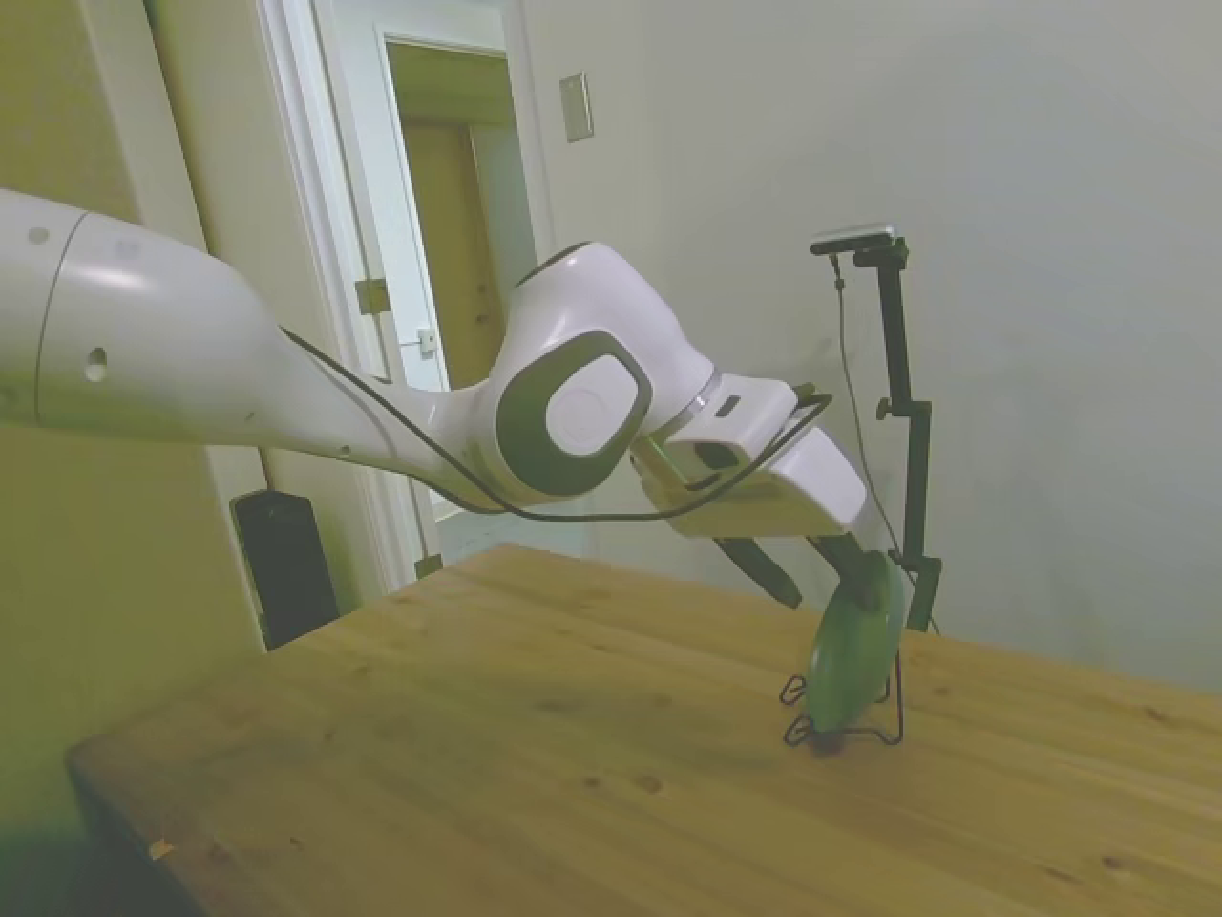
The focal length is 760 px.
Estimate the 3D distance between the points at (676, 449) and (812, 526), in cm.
10.5
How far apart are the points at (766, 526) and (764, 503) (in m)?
0.028
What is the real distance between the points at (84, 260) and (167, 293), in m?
0.033
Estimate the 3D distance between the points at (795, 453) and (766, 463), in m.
0.019
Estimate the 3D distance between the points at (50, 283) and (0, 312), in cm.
2.2
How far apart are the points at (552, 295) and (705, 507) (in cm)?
21.1
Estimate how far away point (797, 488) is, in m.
0.480
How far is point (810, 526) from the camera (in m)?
0.512
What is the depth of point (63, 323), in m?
0.330
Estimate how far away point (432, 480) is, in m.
0.543
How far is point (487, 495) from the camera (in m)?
0.510
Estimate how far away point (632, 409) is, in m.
0.467
